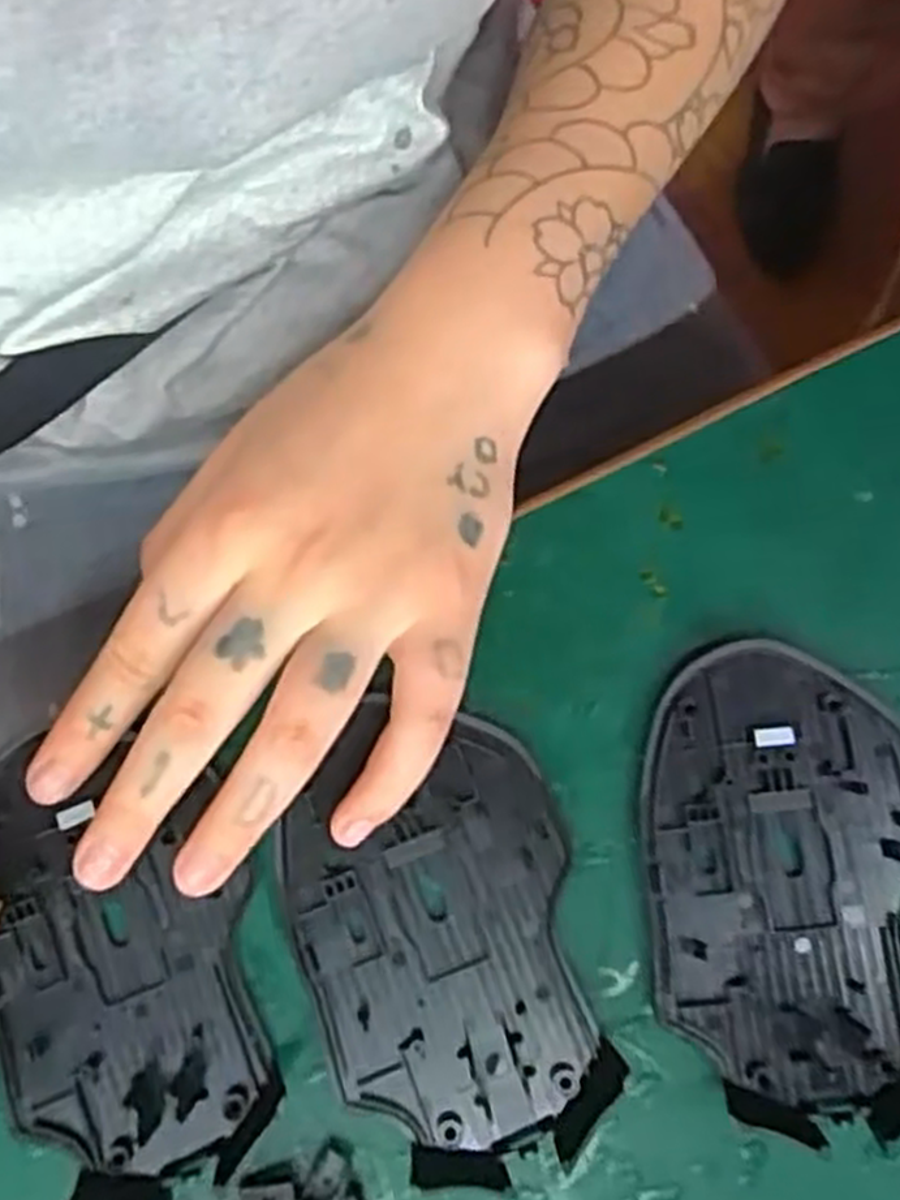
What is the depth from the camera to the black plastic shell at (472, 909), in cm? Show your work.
Edge pixels: (373, 692), (503, 1190)
Actual size parallel to the image plane ≈ 13.0 cm
Apparent size = √((503 - 373)² + (1190 - 692)²) = 515 px
Focal length ≈ 1020 px
Distance from the camera = focal length × actual size / apparent size = 1020 × 13.0 / 515 = 25.7 cm
